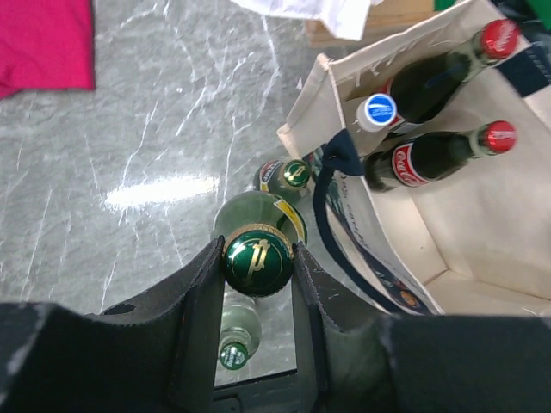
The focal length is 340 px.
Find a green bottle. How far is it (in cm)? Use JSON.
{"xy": [255, 232], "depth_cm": 13.3}
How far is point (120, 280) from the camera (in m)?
0.470
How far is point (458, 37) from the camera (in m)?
0.295
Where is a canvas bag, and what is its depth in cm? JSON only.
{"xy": [460, 244], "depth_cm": 47.9}
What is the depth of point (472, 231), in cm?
44.8
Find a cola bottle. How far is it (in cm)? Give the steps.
Pixel: (427, 158)
Edge pixels: (433, 132), (447, 176)
Span in the image = sqrt((447 - 433)**2 + (176 - 132)**2) = 46 px
Actual span ~ 4.9 cm
Distance from the camera = focal length * actual span / span in the image = 340 * 4.9 / 46 = 36.2 cm
